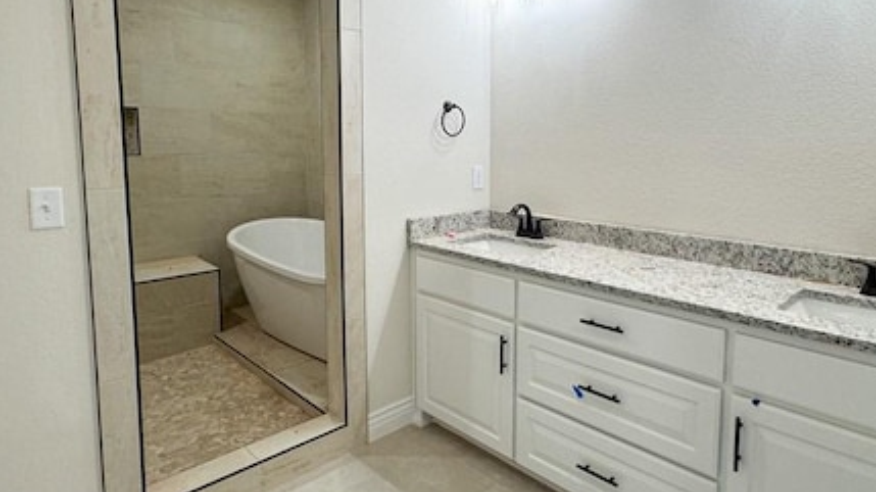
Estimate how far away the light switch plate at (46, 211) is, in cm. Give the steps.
Endpoints: (46, 187), (46, 230)
True size ≈ 12.7 cm
Size in the image = 230 − 187 = 43 px
Focal length ≈ 540 px
Depth = focal length × true size / size in the image = 540 × 12.7 / 43 = 159.5 cm
